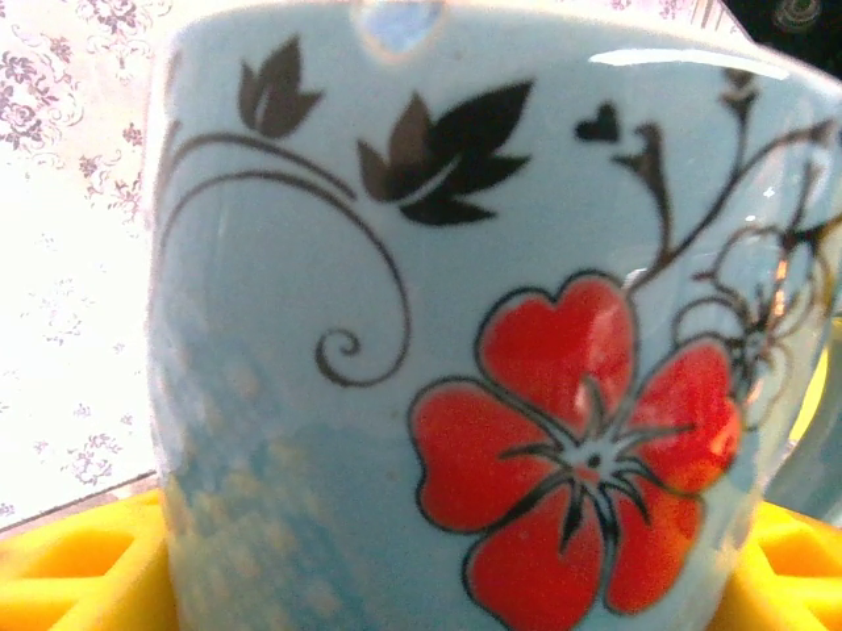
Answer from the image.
1. vector from the fingertips to the red flower, camera axes (x right, y forward, z up), in centimeters?
[1.3, -4.2, 1.9]
2. In the camera's frame, with x right, y forward, z up, what is the (x, y, z) position of the mug in centimeters?
[0.6, 4.7, 0.2]
